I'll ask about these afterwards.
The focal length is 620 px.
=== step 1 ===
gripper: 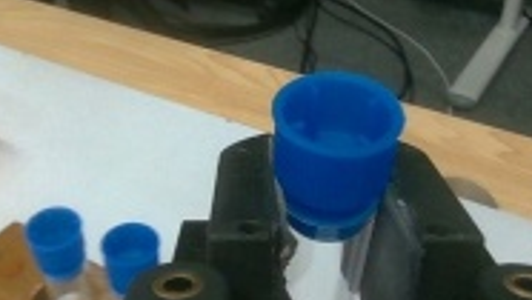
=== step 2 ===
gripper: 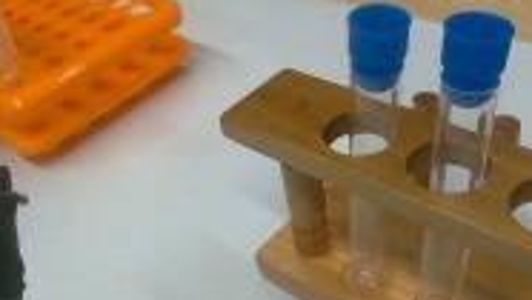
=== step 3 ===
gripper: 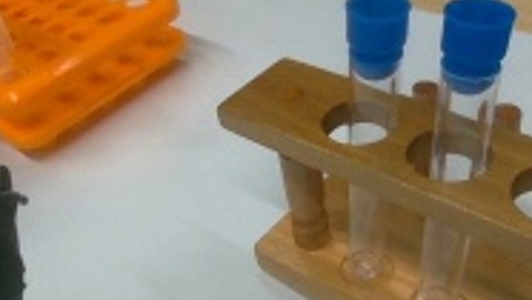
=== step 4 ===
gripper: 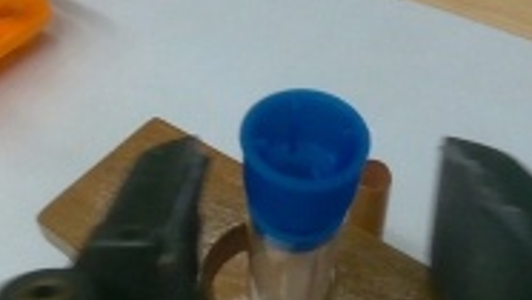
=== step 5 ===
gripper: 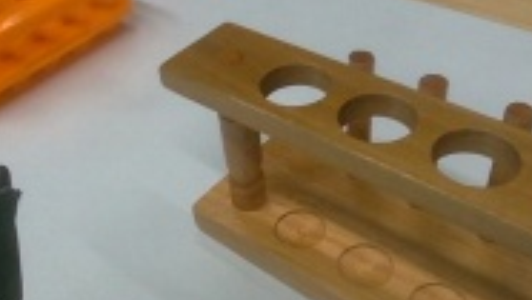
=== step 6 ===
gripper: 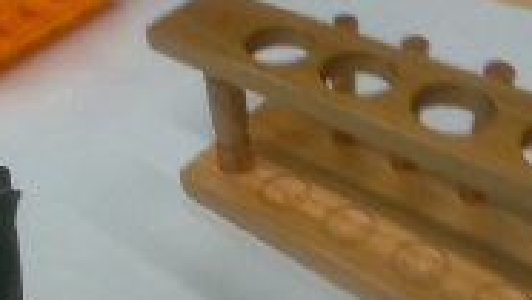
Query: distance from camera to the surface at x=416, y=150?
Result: Approx. 0.16 meters
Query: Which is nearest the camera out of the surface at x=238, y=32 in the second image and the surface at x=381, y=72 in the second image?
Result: The surface at x=381, y=72 in the second image
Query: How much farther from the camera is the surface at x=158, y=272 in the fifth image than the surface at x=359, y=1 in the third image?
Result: 0.09 meters
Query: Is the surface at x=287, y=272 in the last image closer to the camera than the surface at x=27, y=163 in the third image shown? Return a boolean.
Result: True
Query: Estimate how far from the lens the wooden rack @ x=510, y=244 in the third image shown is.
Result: Approx. 0.15 meters
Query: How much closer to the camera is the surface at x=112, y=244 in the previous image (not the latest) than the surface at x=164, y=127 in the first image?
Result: 0.15 meters
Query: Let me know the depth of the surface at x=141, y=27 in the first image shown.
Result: Approx. 1.66 meters
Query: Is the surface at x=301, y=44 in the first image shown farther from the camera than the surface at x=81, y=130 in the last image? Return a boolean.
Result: True
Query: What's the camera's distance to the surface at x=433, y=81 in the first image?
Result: Approx. 1.56 meters
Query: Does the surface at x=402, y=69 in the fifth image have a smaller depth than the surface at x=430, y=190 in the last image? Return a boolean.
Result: False
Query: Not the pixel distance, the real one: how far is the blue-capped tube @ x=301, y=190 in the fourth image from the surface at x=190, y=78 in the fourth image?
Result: Approx. 0.21 meters
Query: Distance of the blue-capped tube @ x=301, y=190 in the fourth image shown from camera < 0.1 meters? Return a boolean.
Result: True
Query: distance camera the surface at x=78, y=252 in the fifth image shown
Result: Approx. 0.26 meters
